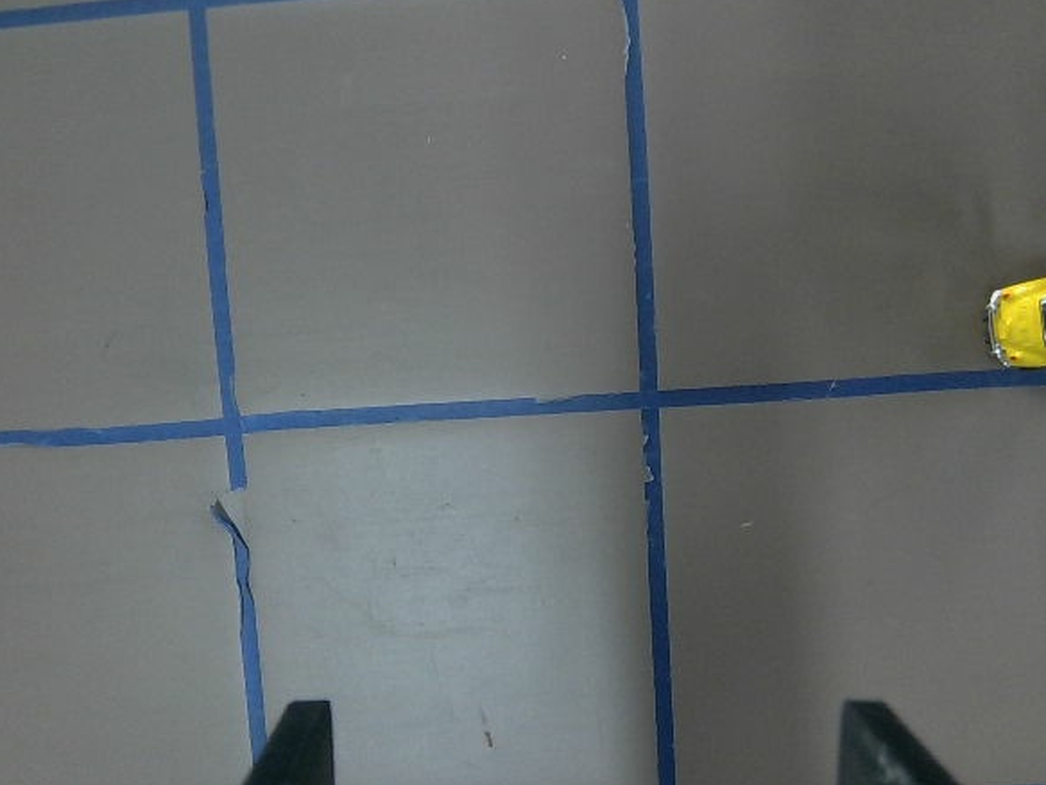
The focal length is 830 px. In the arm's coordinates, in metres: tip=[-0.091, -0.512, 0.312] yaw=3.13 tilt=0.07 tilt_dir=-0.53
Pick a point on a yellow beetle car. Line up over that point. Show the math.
Yellow beetle car: pixel (1034, 316)
Going straight down, the gripper lands at: (571, 482)
Error right in the picture ~ 0.239 m
Error up in the picture ~ 0.092 m
Picture right, in the arm's axes = (cos(yaw), sin(yaw)) = (cos(3.13), sin(3.13)) = (-1.000, 0.012)
Picture up, in the arm's axes = (-sin(yaw), cos(yaw)) = (-0.012, -1.000)
Move = error right * picture right + error up * picture up = 0.239 * (-1.000, 0.012) + 0.092 * (-0.012, -1.000) = (-0.240, -0.089) m
Target = tip + move = (-0.091, -0.512) + (-0.240, -0.089) = (-0.331, -0.601) m
Distance to move = sqrt((-0.240)**2 + (-0.089)**2) = 0.256 m
Lined up already (within 0.02 m)? 0.256 >= 0.02, so no
